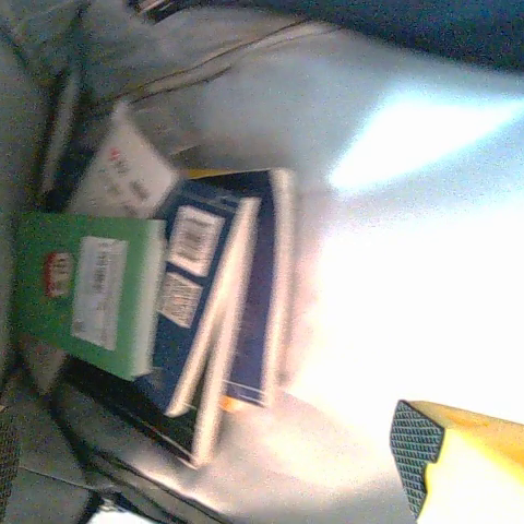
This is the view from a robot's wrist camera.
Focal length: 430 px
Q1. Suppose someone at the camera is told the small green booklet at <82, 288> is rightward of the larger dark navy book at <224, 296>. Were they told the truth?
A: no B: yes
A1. A

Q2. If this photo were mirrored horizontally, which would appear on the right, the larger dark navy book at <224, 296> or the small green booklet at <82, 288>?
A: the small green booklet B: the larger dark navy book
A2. A

